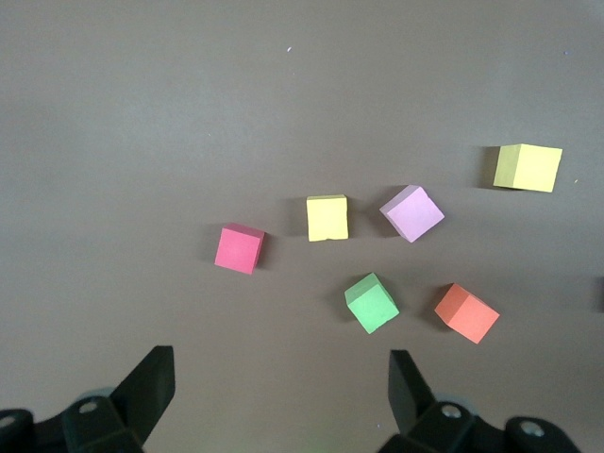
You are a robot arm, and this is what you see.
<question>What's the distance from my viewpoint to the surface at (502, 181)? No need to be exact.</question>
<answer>56 cm</answer>
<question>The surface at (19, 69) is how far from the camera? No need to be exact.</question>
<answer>57 cm</answer>
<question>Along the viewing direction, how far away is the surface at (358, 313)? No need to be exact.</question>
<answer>57 cm</answer>
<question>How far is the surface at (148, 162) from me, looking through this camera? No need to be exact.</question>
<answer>59 cm</answer>
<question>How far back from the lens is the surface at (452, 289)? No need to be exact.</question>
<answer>62 cm</answer>
